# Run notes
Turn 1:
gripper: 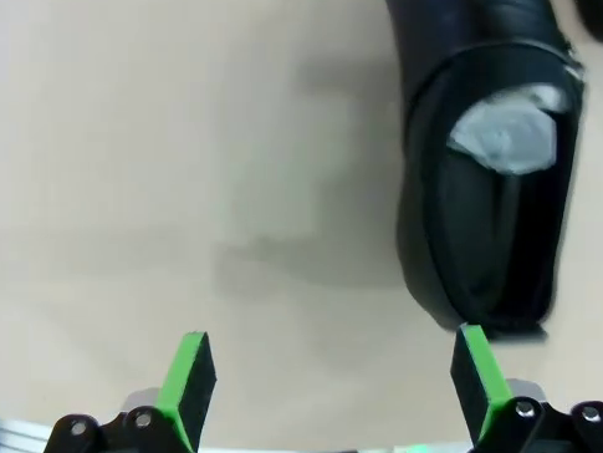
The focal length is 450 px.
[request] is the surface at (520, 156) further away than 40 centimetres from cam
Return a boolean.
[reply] false
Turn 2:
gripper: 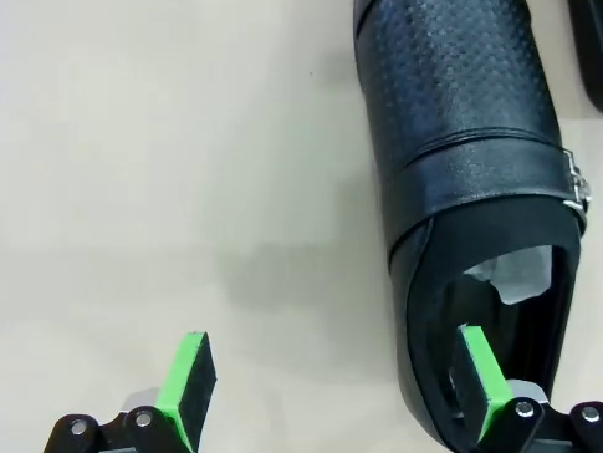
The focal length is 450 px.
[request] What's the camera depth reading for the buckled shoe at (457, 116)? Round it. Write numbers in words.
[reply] fourteen centimetres
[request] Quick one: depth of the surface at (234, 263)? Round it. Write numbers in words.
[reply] twenty-three centimetres
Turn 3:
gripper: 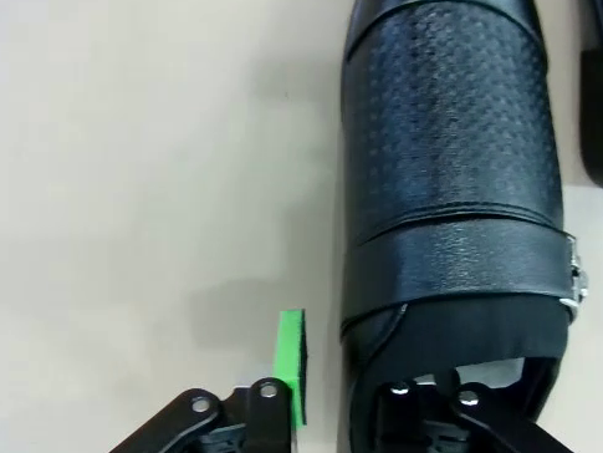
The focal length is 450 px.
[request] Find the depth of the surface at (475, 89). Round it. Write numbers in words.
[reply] thirteen centimetres
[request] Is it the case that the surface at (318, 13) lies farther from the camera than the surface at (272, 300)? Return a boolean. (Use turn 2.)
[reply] false
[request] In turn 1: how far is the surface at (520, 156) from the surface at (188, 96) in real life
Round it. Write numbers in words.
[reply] seventeen centimetres
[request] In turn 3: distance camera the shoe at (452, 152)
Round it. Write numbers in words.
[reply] twelve centimetres
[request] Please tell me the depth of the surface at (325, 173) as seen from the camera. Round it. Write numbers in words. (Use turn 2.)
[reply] twenty-two centimetres
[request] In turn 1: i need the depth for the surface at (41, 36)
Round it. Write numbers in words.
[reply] twenty-two centimetres
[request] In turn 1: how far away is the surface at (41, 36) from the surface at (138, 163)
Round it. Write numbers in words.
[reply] ten centimetres
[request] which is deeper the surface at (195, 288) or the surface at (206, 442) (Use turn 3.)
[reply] the surface at (195, 288)
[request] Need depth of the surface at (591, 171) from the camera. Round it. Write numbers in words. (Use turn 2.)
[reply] twenty-two centimetres
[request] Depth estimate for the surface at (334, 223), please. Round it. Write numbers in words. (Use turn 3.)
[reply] nineteen centimetres
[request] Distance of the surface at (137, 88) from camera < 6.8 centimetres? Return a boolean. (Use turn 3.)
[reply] false
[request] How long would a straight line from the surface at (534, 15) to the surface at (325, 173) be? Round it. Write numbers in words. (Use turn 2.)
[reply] fourteen centimetres
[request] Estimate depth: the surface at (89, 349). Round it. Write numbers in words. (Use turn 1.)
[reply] twenty-seven centimetres
